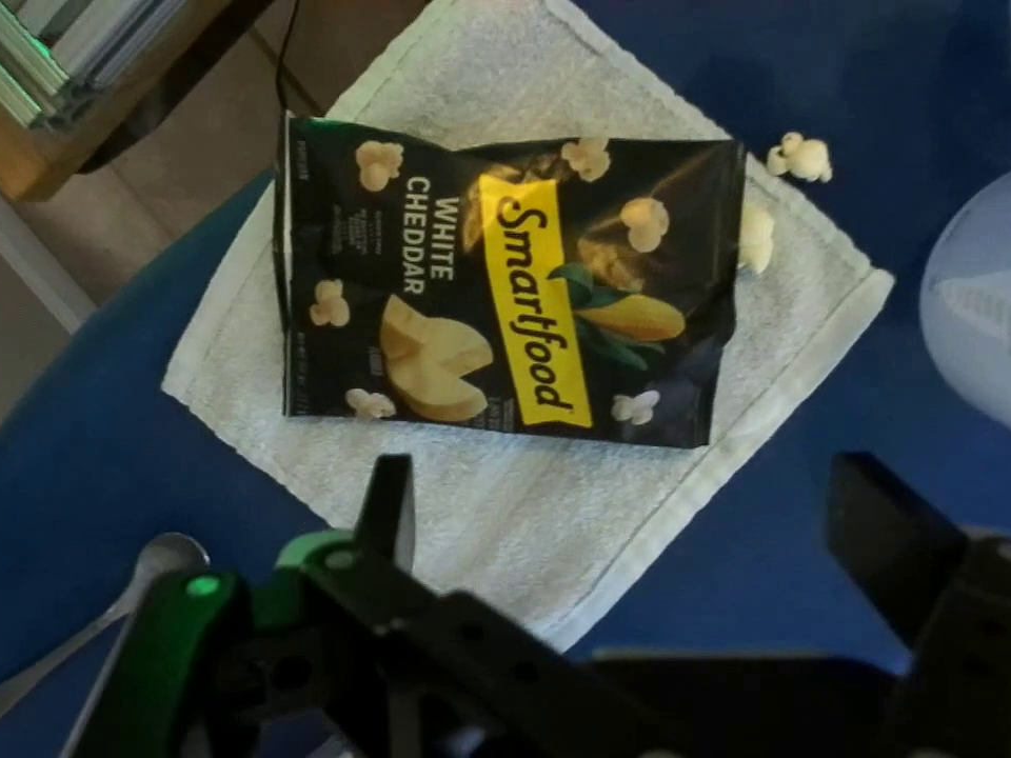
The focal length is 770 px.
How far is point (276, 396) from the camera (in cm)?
34.9
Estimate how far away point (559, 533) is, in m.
0.35
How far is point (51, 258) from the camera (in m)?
1.24
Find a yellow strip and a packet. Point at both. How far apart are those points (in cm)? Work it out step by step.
Yellow strip: pixel (535, 300), depth ~ 29.0 cm
Packet: pixel (453, 278), depth ~ 29.2 cm
Offset across the image ~ 3.2 cm
Depth offset = 29.2 - 29.0 = 0.2 cm
Total distance = sqrt(offset across the image**2 + depth offset**2) = sqrt(3.2**2 + 0.2**2) = 3.2 cm
